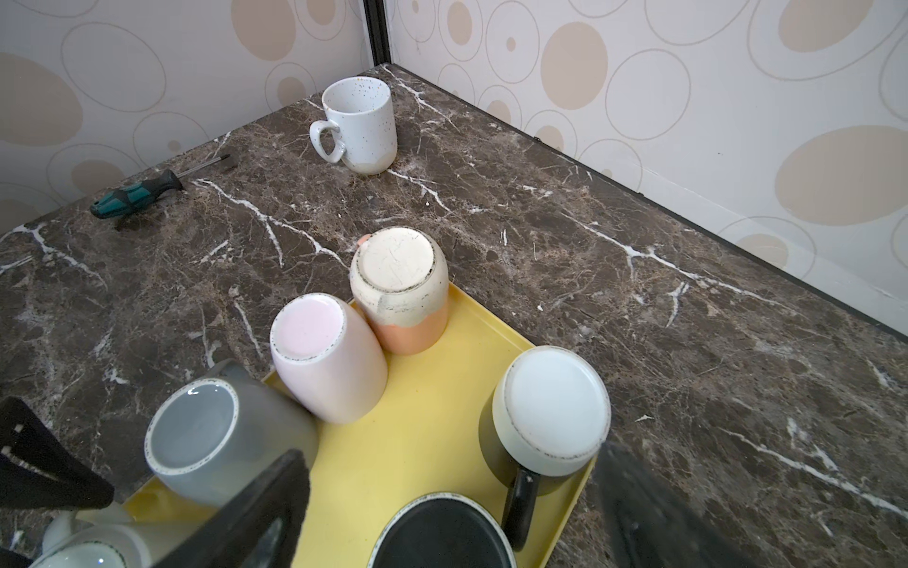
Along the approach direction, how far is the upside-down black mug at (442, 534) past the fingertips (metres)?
~0.034 m
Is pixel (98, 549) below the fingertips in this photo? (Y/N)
Y
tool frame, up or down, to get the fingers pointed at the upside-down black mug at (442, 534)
down
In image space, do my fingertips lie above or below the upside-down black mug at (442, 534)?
above
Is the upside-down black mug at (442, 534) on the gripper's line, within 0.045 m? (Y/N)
N
